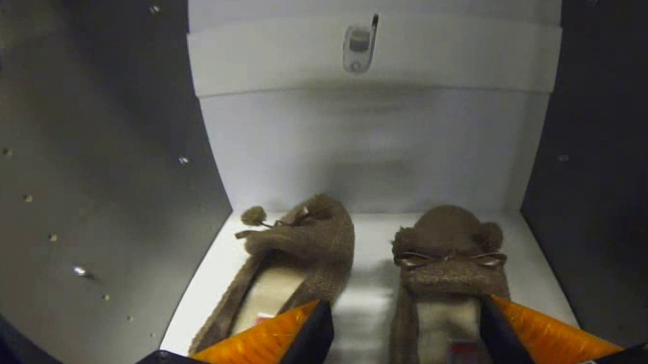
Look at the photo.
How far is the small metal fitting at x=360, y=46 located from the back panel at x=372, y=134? About 3.7 in
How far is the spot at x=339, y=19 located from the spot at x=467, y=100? About 5.6 in
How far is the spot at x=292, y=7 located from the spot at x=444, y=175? About 9.3 in
